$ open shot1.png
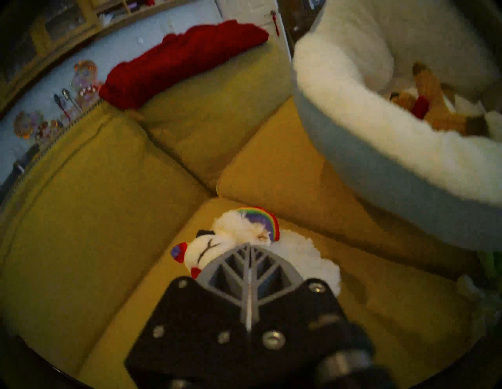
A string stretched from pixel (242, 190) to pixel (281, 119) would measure 0.245 m.
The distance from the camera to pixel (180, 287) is 0.077 m.
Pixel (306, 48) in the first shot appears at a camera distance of 0.237 m.
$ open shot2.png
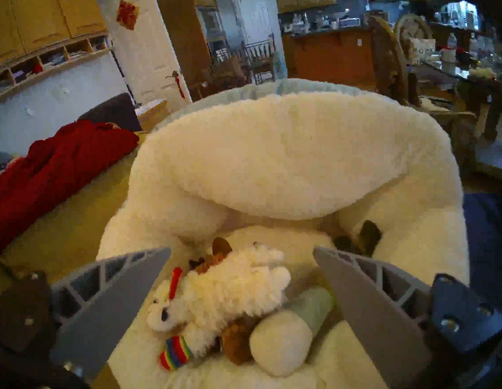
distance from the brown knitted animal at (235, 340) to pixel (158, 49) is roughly 2.595 m
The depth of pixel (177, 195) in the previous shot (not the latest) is 0.435 m.
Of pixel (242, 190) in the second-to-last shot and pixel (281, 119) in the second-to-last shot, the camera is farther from pixel (281, 119) in the second-to-last shot.
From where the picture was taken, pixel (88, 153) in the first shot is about 0.331 m away.
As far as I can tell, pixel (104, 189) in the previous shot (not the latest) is 0.336 m from the camera.
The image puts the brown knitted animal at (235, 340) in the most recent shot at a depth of 0.205 m.
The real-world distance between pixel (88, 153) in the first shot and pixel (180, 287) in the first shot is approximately 0.405 m.
